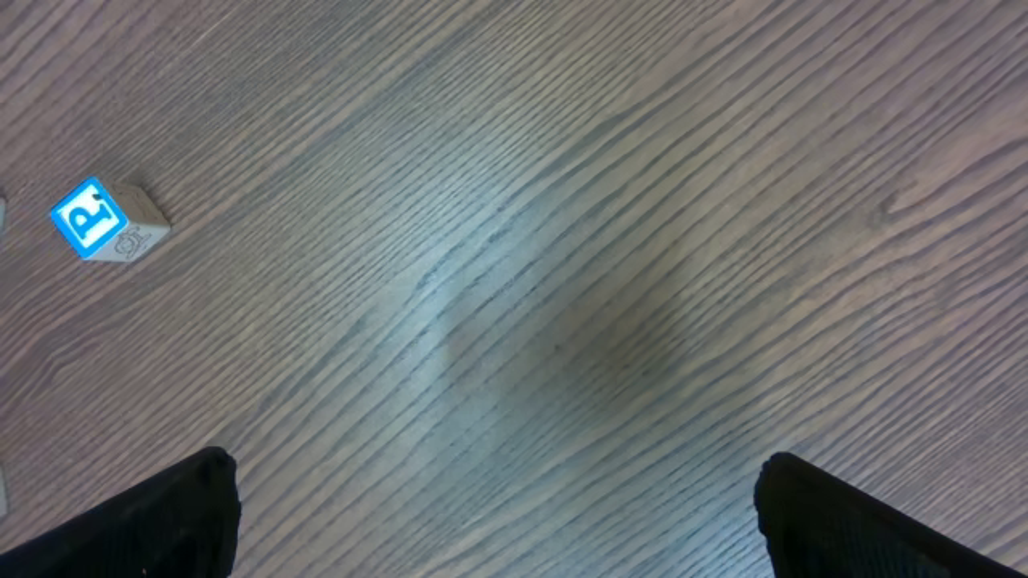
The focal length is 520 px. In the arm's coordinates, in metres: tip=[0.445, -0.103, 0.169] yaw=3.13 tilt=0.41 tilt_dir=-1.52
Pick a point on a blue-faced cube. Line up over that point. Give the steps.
Blue-faced cube: pixel (108, 219)
Where the gripper would land: (520, 348)
Offset right in the image ≈ -0.199 m
Offset up in the image ≈ 0.064 m
Image right, in the arm's axes = (cos(yaw), sin(yaw)) = (cos(3.13), sin(3.13)) = (-1.000, 0.012)
Image up, in the arm's axes = (-sin(yaw), cos(yaw)) = (-0.012, -1.000)
Move = offset right × image right + offset up × image up = -0.199 × (-1.000, 0.012) + 0.064 × (-0.012, -1.000) = (0.198, -0.066) m
New position = tip + move = (0.445, -0.103) + (0.198, -0.066) = (0.643, -0.169) m
Length of the move = √(0.198² + (-0.066)²) = 0.209 m
Lined up already (within 0.02 m)? 0.209 ≥ 0.02, so no
